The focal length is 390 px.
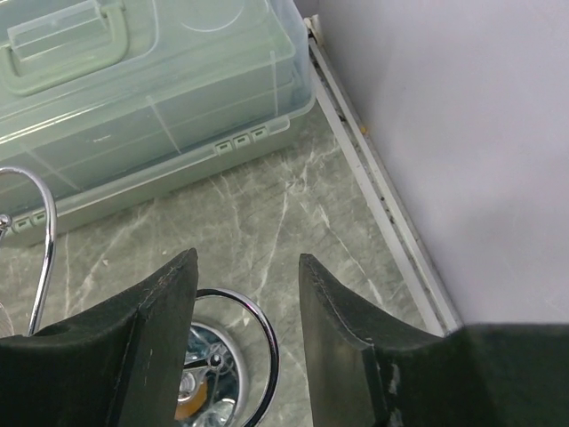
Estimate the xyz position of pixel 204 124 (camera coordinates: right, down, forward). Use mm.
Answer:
(-79, -87, 373)

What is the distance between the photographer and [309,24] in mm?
592

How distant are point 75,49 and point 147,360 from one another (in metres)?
0.33

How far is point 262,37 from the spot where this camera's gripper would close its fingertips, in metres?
0.24

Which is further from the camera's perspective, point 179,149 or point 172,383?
point 179,149

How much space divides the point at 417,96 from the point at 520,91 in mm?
138

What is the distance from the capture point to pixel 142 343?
0.257 ft

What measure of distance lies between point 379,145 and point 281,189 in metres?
0.16

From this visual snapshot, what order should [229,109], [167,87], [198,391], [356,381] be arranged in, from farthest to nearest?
1. [198,391]
2. [229,109]
3. [167,87]
4. [356,381]

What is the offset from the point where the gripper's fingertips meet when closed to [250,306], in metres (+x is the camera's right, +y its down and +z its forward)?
(-0.027, 0.094, 0.317)

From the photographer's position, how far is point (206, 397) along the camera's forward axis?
1.392ft

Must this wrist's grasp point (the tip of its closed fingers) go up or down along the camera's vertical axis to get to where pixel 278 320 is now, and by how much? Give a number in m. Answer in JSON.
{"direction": "down", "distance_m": 0.110}

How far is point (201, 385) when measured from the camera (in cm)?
42.6

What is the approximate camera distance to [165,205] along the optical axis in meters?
0.50

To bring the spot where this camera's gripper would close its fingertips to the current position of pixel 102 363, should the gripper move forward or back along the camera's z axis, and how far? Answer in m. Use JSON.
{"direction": "back", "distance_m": 0.090}

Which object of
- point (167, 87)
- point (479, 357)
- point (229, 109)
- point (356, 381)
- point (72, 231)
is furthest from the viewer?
point (72, 231)

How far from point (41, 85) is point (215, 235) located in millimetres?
254

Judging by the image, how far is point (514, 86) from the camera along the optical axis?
28.8 centimetres

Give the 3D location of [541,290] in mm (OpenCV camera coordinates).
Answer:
(221, 66, 343)

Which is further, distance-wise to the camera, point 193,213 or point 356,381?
point 193,213

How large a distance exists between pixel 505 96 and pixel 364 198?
0.744 feet

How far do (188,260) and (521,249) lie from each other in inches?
12.71

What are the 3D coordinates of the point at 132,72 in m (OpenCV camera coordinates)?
(-0.126, -0.117, 0.312)

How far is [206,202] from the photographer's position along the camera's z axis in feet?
1.65

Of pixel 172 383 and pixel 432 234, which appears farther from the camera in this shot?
pixel 432 234

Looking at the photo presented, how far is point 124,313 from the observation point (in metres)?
0.08

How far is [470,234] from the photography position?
0.41 metres
